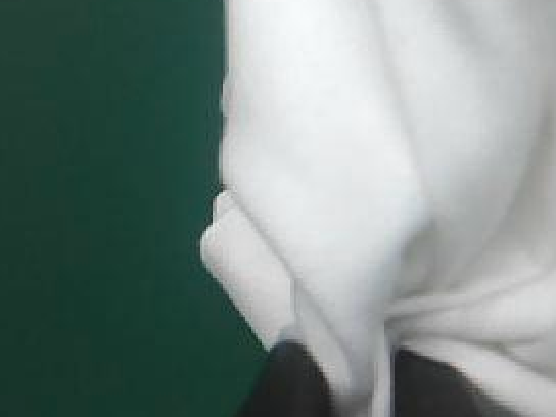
Report the depth value at the spot at (x=375, y=39). No need to be exact.
Answer: Roughly 128mm from the viewpoint.
Find the depth of the spot at (x=33, y=78). No need to be exact.
Answer: About 499mm.
Give me the direct distance from the spot at (x=127, y=248) to the spot at (x=479, y=262). No need to be exact.
Answer: Approximately 289mm.
